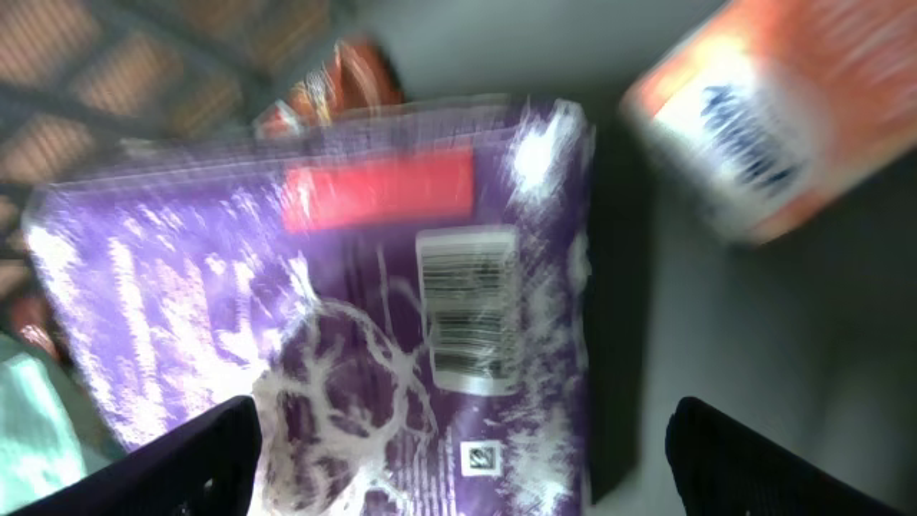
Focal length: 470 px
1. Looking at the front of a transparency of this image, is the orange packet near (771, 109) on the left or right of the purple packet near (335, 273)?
right
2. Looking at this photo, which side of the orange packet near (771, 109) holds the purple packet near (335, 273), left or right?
left
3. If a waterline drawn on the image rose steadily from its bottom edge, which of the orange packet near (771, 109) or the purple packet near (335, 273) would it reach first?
the purple packet
